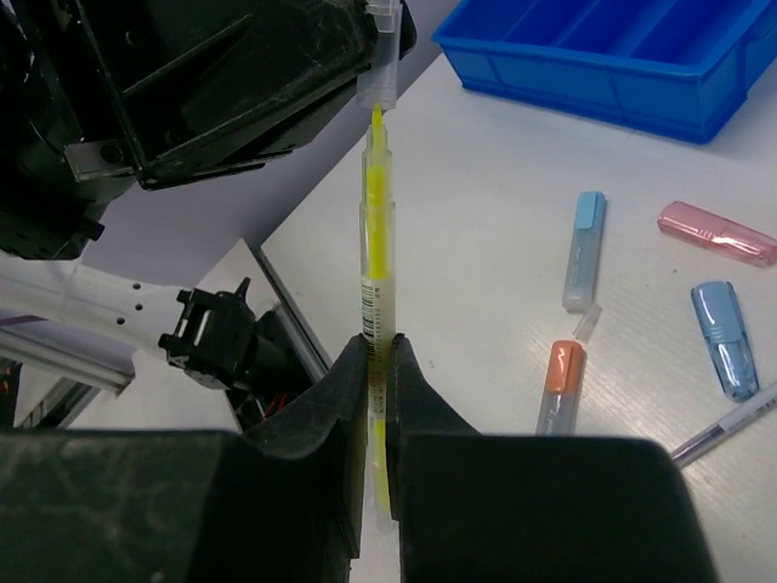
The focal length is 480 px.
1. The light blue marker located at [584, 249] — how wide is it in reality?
About 2.5 centimeters.
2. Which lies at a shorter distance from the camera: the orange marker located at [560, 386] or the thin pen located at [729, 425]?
That's the thin pen.
